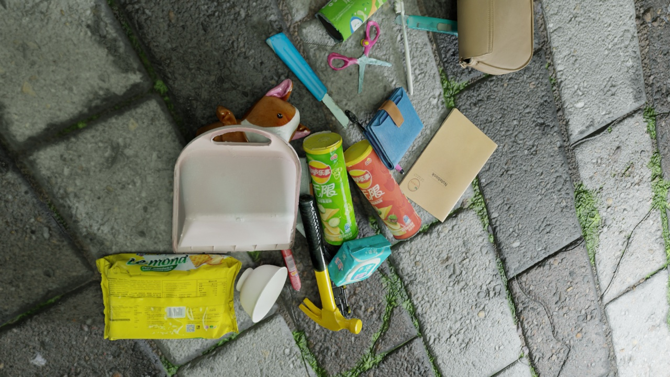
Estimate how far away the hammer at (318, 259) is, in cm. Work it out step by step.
Edge pixels: (301, 194), (354, 334)
Real span across the line of sight ≈ 28.9 cm
Span in the image = √((354 − 301)² + (334 − 194)²) = 150 px
Focal length ≈ 480 px
Depth = focal length × real span ÷ span in the image = 480 × 28.9 ÷ 150 = 92.5 cm
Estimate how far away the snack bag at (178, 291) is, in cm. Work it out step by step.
Edge pixels: (96, 265), (241, 264)
Real span across the line of sight ≈ 26.3 cm
Span in the image = √((241 − 96)² + (265 − 264)²) = 145 px
Depth = focal length × real span ÷ span in the image = 480 × 26.3 ÷ 145 = 87.1 cm
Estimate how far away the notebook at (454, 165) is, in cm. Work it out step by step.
Edge pixels: (476, 126), (419, 206)
Real span across the line of sight ≈ 21.0 cm
Span in the image = √((476 − 419)² + (206 − 126)²) = 98 px
Depth = focal length × real span ÷ span in the image = 480 × 21.0 ÷ 98 = 102.9 cm
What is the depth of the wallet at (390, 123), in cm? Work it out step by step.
Edge pixels: (402, 87), (389, 169)
Real span across the line of sight ≈ 15.8 cm
Span in the image = √((402 − 389)² + (169 − 87)²) = 83 px
Depth = focal length × real span ÷ span in the image = 480 × 15.8 ÷ 83 = 91.4 cm
